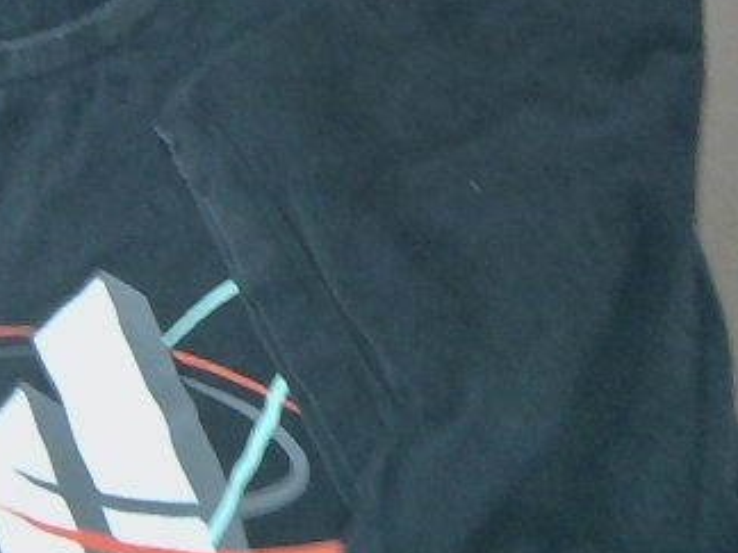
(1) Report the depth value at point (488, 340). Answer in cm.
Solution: 29.0
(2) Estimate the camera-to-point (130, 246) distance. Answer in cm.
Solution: 37.3
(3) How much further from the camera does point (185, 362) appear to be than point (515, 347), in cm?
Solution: 6.5
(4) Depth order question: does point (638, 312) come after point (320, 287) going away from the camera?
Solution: No.
